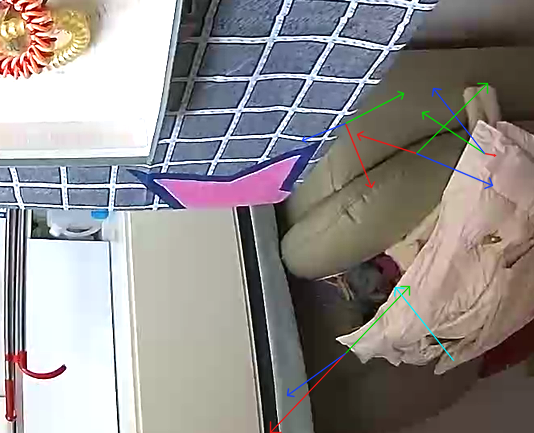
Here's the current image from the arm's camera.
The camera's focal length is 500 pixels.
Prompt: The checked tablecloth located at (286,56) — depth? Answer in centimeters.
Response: 31.0 cm

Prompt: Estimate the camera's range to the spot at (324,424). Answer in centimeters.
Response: 141.9 cm

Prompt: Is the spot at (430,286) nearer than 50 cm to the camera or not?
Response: no

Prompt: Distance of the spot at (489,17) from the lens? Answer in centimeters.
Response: 119.3 cm

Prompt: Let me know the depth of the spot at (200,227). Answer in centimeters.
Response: 114.1 cm

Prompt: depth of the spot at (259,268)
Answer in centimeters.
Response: 117.1 cm

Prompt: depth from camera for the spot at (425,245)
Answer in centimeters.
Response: 103.9 cm

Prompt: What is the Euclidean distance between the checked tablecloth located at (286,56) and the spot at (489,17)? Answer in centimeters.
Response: 114.7 cm

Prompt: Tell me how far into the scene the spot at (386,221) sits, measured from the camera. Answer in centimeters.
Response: 95.9 cm

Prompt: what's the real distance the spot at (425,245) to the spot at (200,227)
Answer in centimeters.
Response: 50.5 cm

